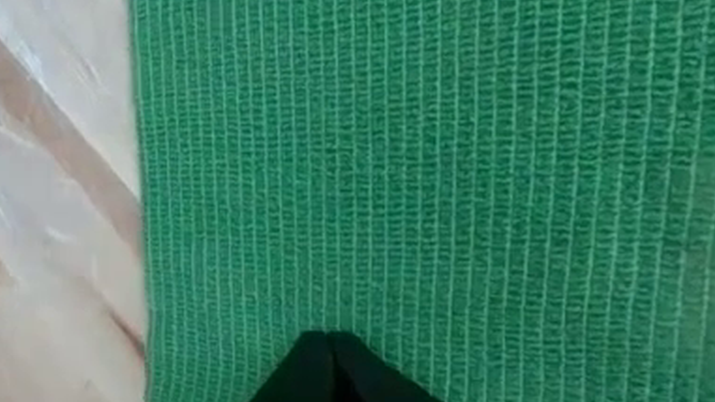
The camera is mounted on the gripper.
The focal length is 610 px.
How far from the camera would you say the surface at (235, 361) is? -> ~10.9 cm
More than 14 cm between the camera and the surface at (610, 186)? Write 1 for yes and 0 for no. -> 0
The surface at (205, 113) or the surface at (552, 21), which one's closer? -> the surface at (552, 21)
